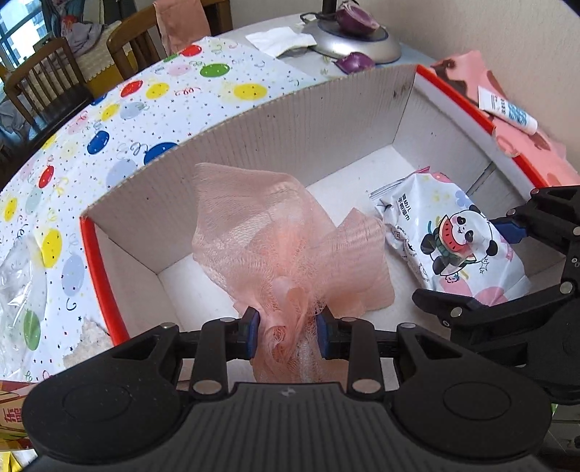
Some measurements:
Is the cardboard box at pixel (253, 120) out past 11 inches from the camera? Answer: no
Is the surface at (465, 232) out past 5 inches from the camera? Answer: yes
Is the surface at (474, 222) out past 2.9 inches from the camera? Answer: yes
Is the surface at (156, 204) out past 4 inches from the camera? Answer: yes
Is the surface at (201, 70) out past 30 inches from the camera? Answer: no
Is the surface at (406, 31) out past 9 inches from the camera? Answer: yes
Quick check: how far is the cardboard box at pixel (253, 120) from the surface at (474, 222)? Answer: Just about 6.4 inches.
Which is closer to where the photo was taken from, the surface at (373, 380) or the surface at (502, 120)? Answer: Pretty sure it's the surface at (373, 380).
